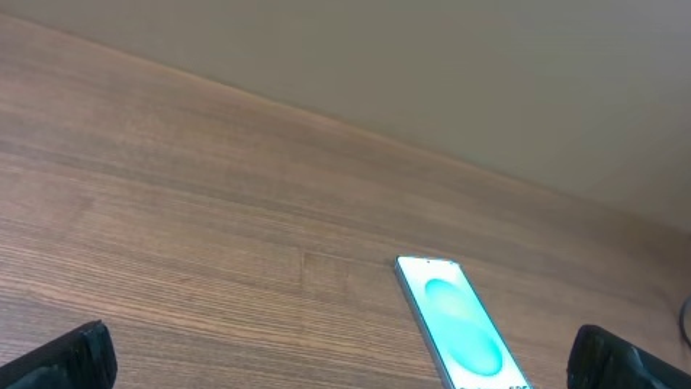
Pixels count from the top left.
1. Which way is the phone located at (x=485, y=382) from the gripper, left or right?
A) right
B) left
A
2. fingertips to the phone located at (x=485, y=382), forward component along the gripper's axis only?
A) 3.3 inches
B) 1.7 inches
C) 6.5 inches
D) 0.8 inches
C
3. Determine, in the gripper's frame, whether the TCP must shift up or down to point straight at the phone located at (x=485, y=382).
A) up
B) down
B
